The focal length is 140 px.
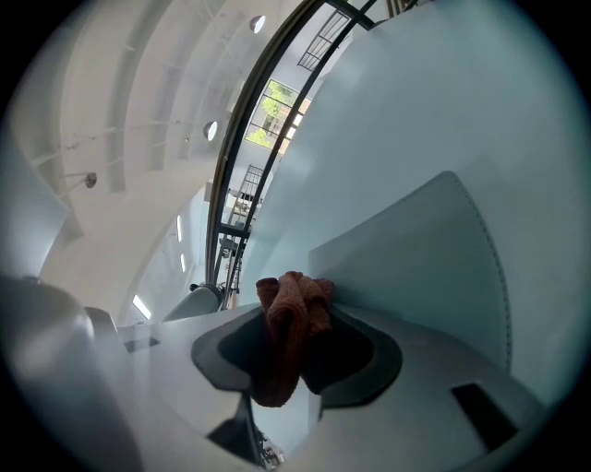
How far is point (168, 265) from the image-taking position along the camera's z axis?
381.4 centimetres

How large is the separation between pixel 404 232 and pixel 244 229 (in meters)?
0.89

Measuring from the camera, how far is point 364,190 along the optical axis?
124 millimetres

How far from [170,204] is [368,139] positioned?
12.946 feet

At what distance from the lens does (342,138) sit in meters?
0.18

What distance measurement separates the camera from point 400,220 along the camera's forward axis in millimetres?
77

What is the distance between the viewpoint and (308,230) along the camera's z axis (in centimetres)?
19.9

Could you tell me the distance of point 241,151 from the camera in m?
5.19

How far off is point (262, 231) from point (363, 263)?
42.4 cm

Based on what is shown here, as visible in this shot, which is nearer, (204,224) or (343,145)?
(343,145)

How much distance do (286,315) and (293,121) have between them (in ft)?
2.44

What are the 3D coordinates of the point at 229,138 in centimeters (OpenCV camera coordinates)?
(-29.9, -42.6, 50.7)

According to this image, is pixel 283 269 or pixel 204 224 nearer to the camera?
pixel 283 269

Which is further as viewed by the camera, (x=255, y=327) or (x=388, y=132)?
(x=388, y=132)

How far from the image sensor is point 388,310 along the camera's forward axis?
70 mm

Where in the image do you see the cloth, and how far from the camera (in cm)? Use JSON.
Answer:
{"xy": [293, 324], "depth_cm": 7.1}

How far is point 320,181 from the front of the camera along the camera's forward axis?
20.3 cm

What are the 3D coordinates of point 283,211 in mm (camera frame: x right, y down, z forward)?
(-34, -57, 330)
